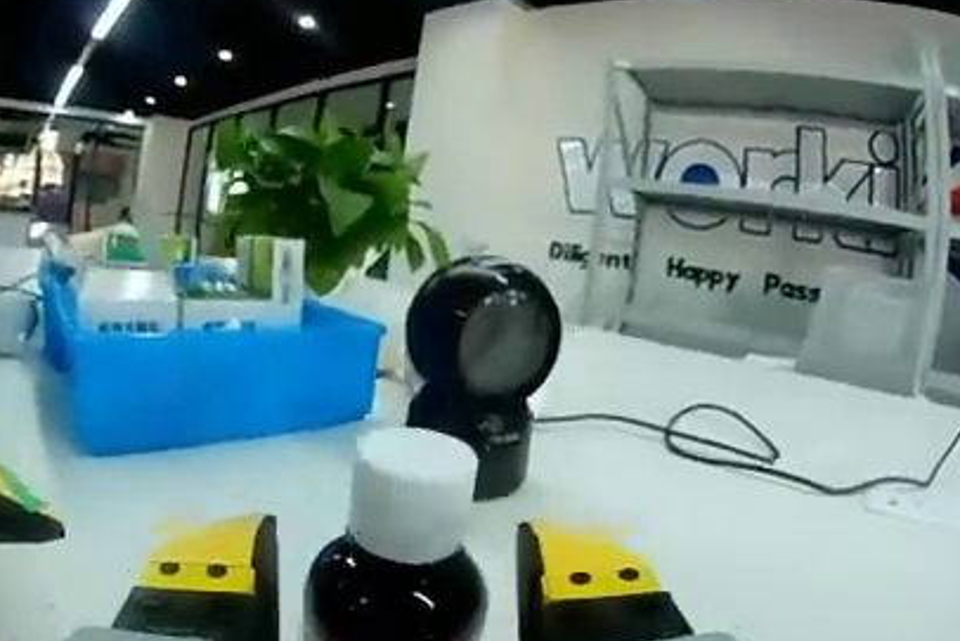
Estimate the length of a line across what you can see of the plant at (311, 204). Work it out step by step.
Real span ≈ 26.5 cm
Edge pixels: (222, 209), (418, 200)
Span in pixels = √((418 - 222)² + (209 - 200)²) = 196 px
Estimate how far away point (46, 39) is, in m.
3.810
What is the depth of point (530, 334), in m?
0.283
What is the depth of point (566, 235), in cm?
274.7
